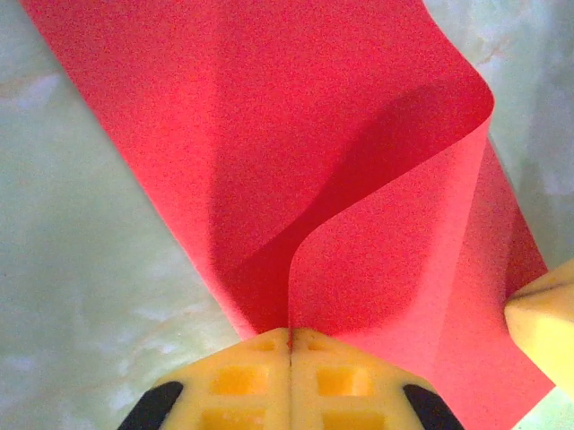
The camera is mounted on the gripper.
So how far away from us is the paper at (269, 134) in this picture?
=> Maybe 95 mm.
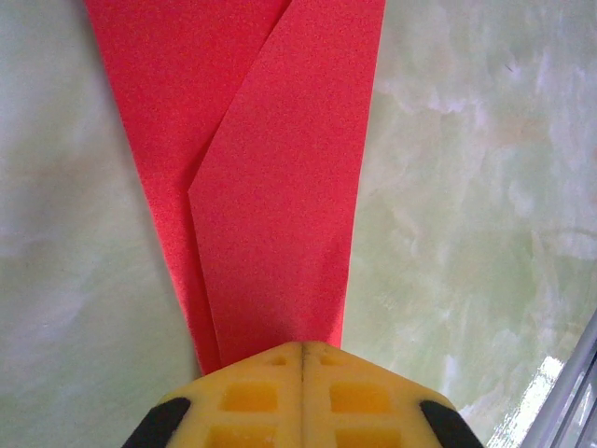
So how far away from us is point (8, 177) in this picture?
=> Maybe 60 mm.
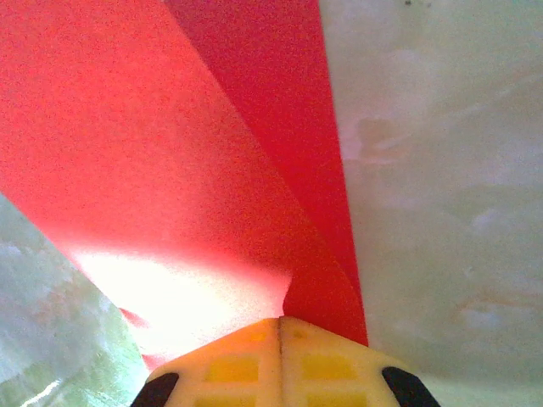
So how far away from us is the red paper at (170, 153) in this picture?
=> Maybe 90 mm.
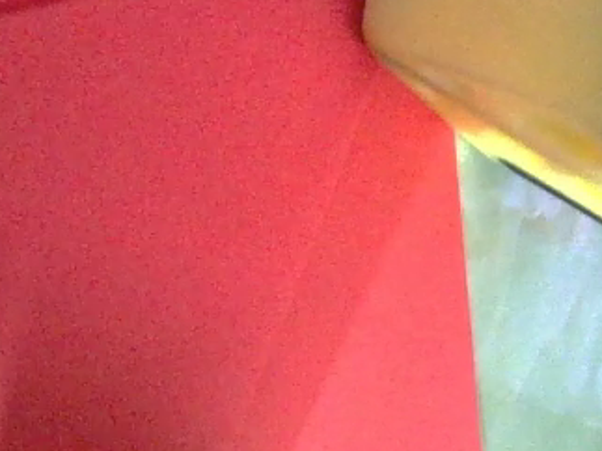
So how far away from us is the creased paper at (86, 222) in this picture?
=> Maybe 72 mm.
